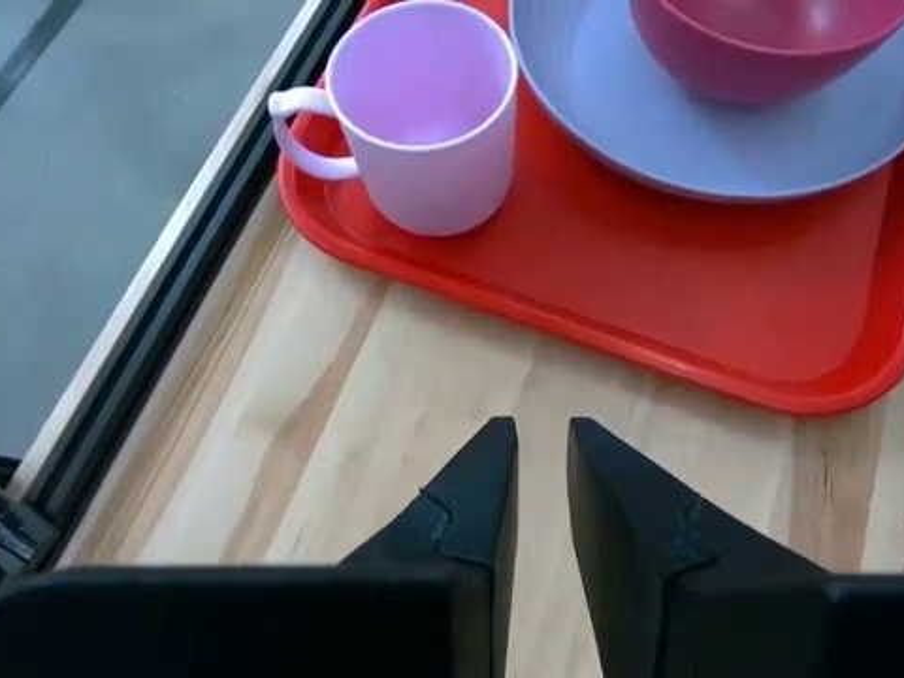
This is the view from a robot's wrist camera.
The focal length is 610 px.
(1) Identify whether the cup located at 424,113 is left or right of the gripper in the image.
Solution: Looks like left.
(2) What vertical correction in the tool frame aligns the tool tip with the cup located at 424,113?
Solution: Moving 6.0 centimeters up aligns it.
(3) how far till the fingertips are even with the cup located at 424,113
Solution: About 25.3 centimeters along the axis.
